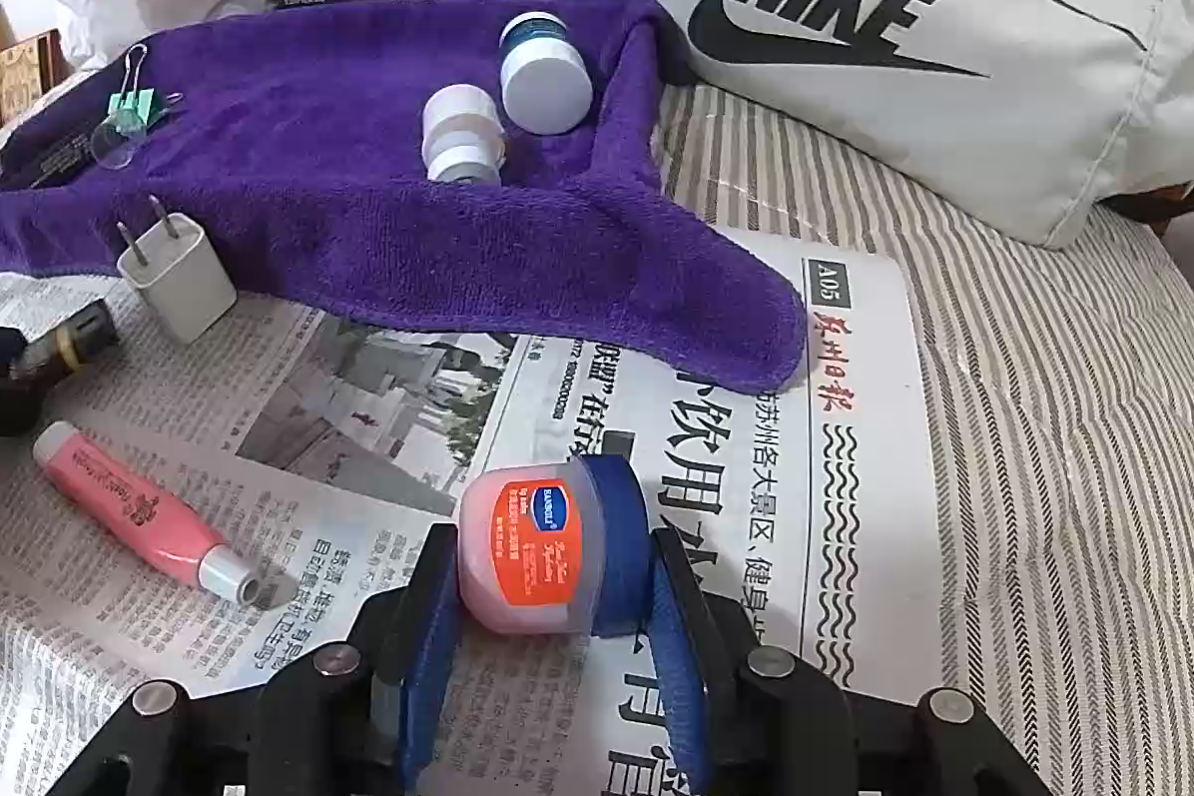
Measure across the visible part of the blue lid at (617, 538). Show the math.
Actual span ≈ 3.5 cm
Endpoints: (611, 455), (625, 634)
Span in the image = √((625 − 611)² + (634 − 455)²) = 180 px
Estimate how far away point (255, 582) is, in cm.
11.5
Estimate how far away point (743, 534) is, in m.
0.129
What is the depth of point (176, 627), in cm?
10.8
